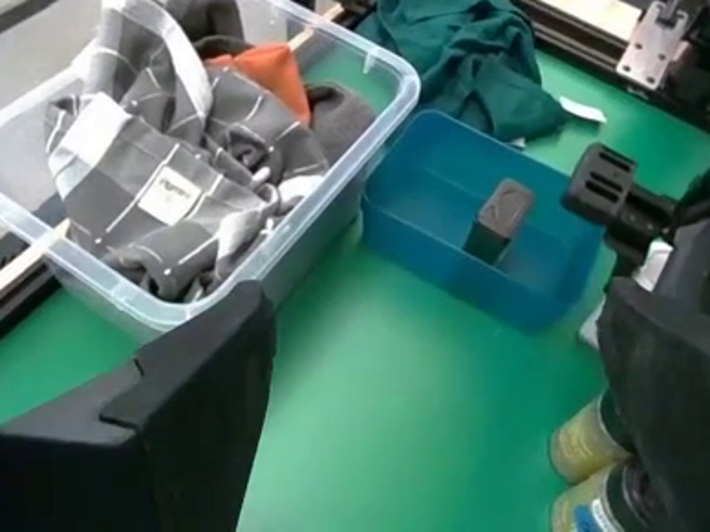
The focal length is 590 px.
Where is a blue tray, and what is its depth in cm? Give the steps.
Position in the image: (445, 165)
Endpoints: (448, 289), (519, 151)
Apparent span = √((519 − 448)² + (289 − 151)²) = 155 px
Real span ≈ 13.7 cm
Depth = focal length × real span ÷ apparent span = 590 × 13.7 ÷ 155 = 52.1 cm
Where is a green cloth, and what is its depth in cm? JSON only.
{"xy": [441, 21], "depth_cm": 65.0}
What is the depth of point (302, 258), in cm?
44.3
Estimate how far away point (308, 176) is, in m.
0.378
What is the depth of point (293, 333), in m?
0.455
